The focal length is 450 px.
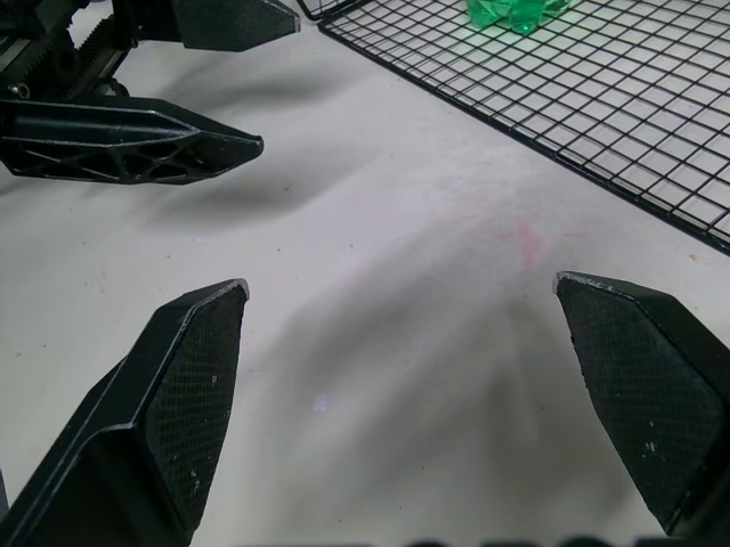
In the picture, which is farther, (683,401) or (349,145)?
(349,145)

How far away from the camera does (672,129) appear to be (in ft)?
0.58

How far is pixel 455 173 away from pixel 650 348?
128 mm

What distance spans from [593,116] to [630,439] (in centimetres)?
15.8

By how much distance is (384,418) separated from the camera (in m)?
0.13

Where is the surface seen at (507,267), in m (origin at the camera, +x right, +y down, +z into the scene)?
(0.051, -0.002, 0.154)

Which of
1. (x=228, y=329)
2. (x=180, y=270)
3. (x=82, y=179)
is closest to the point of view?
(x=228, y=329)

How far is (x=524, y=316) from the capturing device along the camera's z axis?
14.1cm

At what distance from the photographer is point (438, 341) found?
0.14m

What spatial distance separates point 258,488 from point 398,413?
4.4cm

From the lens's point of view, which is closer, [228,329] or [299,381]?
[228,329]

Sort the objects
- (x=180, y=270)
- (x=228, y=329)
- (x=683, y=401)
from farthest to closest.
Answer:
(x=180, y=270)
(x=228, y=329)
(x=683, y=401)

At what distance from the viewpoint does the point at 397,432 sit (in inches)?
5.00

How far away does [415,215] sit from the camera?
0.18 m

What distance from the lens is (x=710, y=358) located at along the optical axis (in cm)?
6.3

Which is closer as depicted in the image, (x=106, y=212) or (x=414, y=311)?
(x=414, y=311)

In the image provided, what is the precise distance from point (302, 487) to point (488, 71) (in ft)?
0.68

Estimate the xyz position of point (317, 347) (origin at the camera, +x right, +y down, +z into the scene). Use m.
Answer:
(-0.013, 0.024, 0.148)

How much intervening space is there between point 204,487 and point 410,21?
0.914 feet

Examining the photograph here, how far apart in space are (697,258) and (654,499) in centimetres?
10.1

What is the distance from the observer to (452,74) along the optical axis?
9.03 inches

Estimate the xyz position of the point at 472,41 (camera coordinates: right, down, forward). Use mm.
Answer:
(63, -127, 244)

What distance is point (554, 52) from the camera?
223 mm
